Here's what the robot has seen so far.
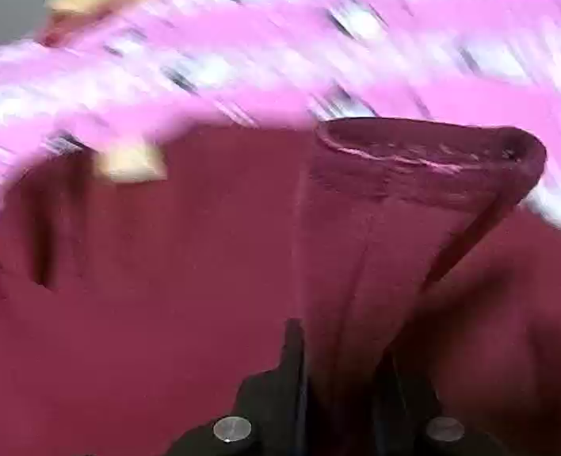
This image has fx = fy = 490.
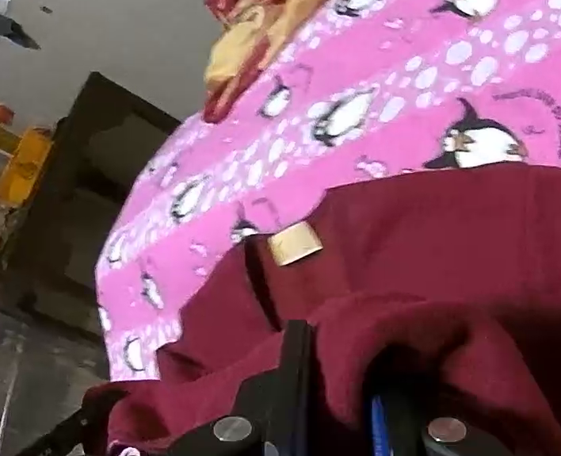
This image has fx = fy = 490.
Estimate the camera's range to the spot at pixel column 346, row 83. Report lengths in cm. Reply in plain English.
Somewhere near 33.9 cm.
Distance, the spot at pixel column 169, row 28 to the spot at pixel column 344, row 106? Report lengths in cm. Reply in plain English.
Estimated: 140.8 cm.
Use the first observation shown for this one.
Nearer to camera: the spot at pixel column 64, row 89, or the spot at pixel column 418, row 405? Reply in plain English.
The spot at pixel column 418, row 405 is closer.
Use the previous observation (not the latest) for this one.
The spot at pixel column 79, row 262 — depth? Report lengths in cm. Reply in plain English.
It's 27.9 cm away.
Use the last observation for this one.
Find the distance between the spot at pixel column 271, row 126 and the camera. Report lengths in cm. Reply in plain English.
It's about 39.2 cm away.
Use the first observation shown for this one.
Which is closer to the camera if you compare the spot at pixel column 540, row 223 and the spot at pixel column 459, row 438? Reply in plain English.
The spot at pixel column 459, row 438 is closest.
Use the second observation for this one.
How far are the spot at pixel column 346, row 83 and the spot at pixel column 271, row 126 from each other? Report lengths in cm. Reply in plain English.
Just about 7.9 cm.
